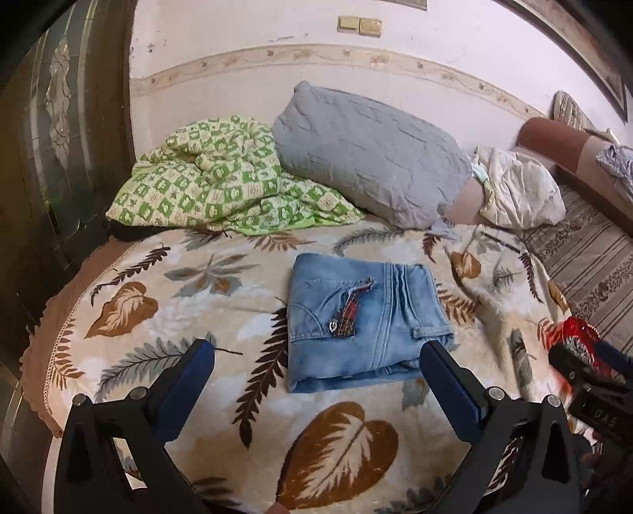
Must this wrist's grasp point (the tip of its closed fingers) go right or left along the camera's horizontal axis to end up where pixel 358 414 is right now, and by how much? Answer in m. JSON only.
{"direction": "right", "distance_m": 0.050}

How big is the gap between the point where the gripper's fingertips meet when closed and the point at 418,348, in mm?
163

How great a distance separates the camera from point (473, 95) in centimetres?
66.8

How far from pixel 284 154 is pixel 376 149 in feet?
0.831

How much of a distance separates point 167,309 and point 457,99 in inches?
47.52

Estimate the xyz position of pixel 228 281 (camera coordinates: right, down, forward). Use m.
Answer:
(-0.155, 0.017, 0.416)

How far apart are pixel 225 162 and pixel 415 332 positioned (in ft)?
1.921

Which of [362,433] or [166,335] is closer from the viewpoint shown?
[362,433]

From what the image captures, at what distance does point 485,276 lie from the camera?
47.9 cm

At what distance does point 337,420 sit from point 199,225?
1.699ft

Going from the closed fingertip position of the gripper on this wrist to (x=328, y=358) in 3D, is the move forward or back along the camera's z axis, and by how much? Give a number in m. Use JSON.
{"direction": "forward", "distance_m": 0.110}

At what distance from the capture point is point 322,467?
196mm

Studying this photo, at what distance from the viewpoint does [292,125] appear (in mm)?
632

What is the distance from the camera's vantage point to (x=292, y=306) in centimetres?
32.5

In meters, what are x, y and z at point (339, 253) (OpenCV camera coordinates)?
(0.050, -0.038, 0.513)

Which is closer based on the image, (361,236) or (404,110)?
(361,236)

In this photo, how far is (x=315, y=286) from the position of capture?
342mm

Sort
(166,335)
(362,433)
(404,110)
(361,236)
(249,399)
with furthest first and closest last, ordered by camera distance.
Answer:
(404,110) > (361,236) > (166,335) > (249,399) > (362,433)

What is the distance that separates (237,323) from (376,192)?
0.452 meters

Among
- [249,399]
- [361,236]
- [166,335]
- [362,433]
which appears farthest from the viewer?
[361,236]

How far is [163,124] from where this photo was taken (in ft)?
2.726

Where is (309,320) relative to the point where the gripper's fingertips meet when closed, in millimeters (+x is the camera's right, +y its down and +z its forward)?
(-7, 24, 160)

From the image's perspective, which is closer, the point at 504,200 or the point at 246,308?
the point at 246,308

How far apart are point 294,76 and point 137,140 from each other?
80.0cm

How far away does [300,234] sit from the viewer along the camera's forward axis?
568 mm

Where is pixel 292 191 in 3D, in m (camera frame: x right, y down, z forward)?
(-0.061, -0.211, 0.618)

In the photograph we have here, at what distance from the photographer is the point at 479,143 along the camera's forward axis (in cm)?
80.1
